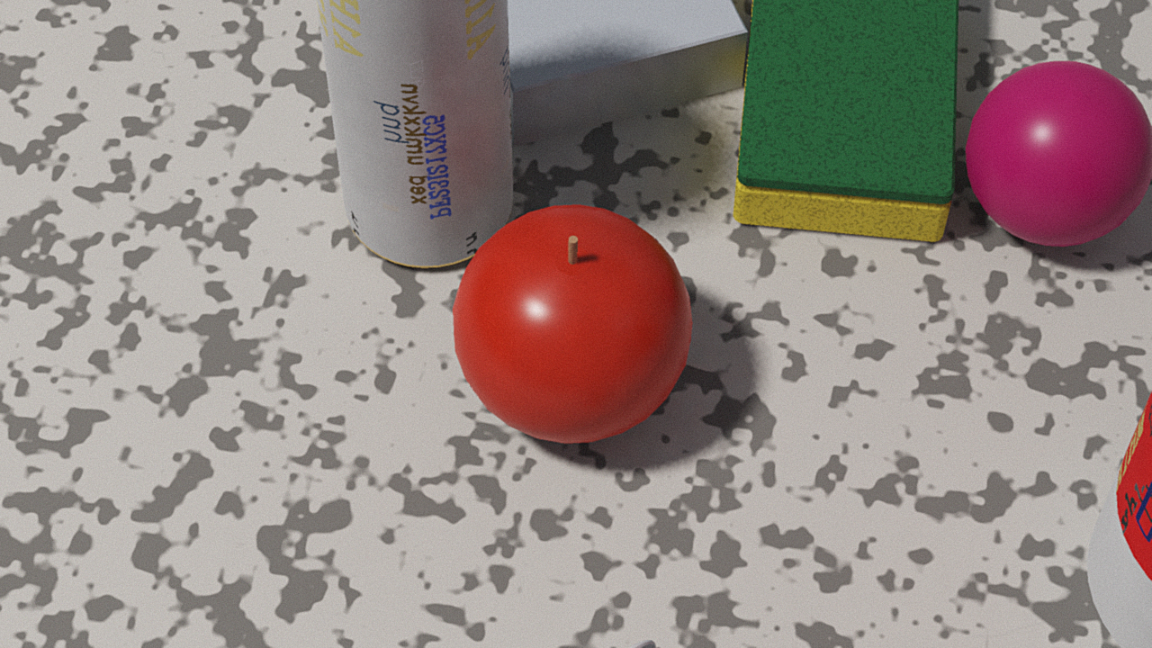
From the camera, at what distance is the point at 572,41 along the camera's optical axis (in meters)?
0.701

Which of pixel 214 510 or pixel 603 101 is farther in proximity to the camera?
pixel 603 101

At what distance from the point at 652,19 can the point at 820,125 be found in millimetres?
66

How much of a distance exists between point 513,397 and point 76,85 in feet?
0.685

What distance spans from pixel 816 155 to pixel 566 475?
12.7cm

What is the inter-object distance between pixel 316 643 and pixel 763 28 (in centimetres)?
24.4

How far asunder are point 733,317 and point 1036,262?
0.097 meters

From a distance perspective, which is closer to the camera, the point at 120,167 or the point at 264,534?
the point at 264,534

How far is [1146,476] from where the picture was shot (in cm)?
57.0

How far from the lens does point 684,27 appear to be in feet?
2.313

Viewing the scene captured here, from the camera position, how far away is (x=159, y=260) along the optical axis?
689 mm

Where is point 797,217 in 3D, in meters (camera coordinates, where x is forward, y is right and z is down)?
(0.690, 0.069, -0.033)

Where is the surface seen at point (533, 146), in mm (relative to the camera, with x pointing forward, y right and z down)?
(715, -14, -57)

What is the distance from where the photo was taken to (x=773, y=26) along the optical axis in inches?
27.89

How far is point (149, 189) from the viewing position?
704mm

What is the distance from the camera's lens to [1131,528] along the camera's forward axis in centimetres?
58.6

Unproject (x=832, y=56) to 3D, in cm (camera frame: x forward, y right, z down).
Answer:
(70.2, 8.1, -8.5)

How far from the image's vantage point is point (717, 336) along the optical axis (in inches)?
26.58

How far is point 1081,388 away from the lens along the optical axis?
666 mm

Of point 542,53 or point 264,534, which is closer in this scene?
point 264,534

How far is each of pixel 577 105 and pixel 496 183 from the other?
0.054 meters
